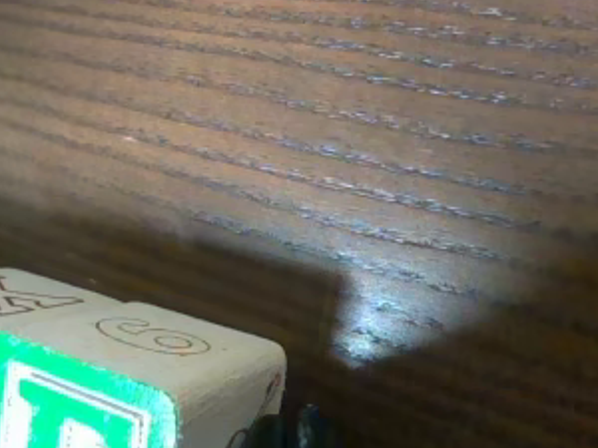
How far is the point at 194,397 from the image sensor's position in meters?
0.075

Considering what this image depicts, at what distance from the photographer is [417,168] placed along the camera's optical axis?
90 mm

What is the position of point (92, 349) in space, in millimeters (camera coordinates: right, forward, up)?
(-26, 82, -16)

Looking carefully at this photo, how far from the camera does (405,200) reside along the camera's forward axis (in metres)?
0.092

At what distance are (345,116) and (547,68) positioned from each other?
28 millimetres

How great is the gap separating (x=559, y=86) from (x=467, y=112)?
0.012 meters

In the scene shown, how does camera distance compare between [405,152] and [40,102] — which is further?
[40,102]

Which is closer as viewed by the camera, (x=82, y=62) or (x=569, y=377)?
(x=569, y=377)

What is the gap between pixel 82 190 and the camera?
0.373ft

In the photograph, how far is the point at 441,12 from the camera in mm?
90

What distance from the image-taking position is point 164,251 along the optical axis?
0.107 m

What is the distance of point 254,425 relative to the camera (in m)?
0.088

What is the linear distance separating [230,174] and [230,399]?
0.119 feet

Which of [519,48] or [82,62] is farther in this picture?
[82,62]

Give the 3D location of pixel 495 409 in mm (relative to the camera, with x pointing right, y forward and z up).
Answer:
(26, 87, -25)

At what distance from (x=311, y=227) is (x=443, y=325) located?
2.3cm

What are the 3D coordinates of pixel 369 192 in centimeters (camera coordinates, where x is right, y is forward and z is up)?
(1.0, 9.4, 0.5)

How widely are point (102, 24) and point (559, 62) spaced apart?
0.074m

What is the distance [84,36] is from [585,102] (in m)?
0.082

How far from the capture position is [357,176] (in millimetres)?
94

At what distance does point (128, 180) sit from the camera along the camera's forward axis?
0.110 metres
